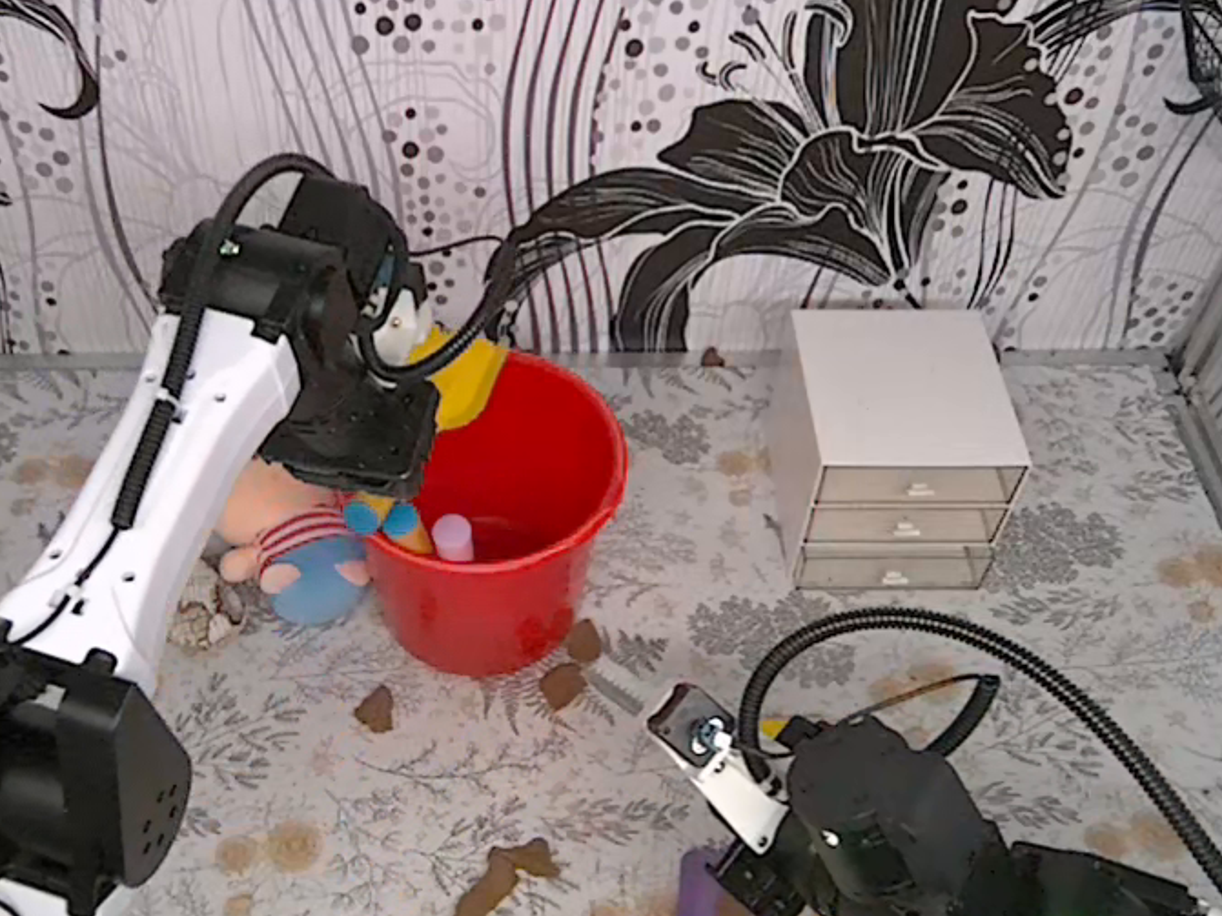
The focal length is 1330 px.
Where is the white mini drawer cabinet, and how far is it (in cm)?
(906, 454), 97.3 cm
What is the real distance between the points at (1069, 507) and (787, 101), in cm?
41.8
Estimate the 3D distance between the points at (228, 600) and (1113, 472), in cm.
76.0
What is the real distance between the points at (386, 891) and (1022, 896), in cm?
46.3
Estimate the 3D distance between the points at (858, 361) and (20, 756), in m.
0.71
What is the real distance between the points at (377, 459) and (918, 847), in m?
0.37
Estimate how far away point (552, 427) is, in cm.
95.6
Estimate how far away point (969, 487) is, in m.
1.00
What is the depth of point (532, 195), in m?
1.14
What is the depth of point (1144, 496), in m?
1.13
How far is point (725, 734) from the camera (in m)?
0.64
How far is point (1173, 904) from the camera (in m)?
0.55
